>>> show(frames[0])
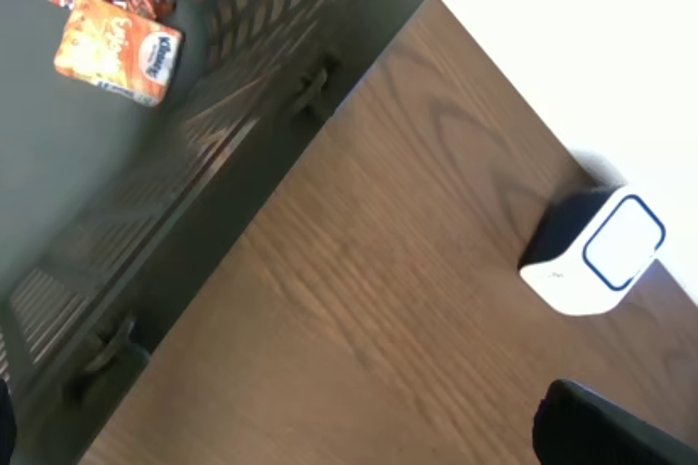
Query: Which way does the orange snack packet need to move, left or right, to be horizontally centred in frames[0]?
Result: right
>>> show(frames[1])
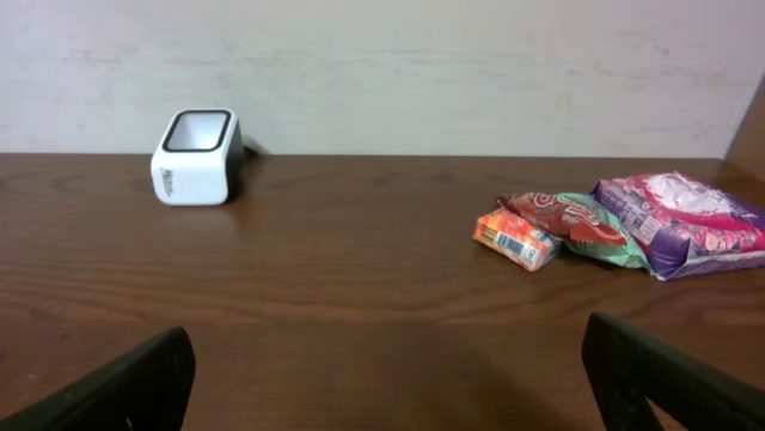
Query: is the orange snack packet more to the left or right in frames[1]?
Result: right
